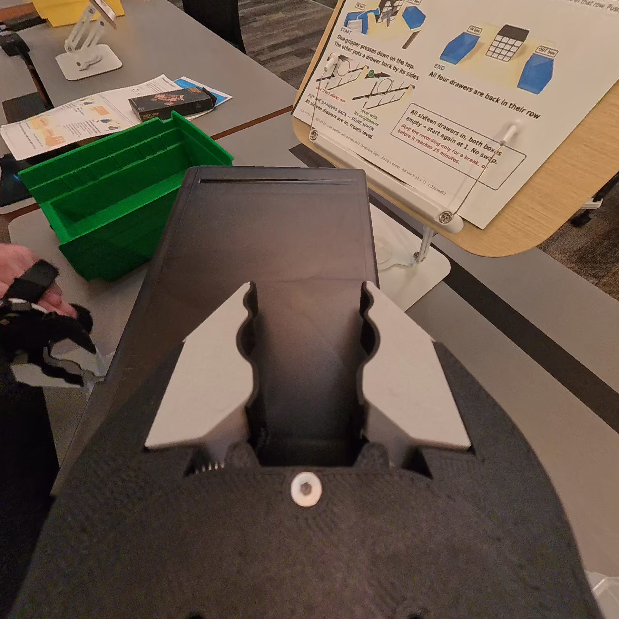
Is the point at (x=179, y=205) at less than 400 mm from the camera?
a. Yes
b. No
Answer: a. Yes
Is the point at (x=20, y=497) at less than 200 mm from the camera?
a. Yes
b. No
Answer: b. No
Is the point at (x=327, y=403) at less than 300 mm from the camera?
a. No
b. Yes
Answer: b. Yes
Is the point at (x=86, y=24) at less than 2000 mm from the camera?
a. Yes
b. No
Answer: a. Yes
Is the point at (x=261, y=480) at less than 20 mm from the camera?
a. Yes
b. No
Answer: b. No
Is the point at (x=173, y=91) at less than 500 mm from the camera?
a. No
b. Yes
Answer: a. No
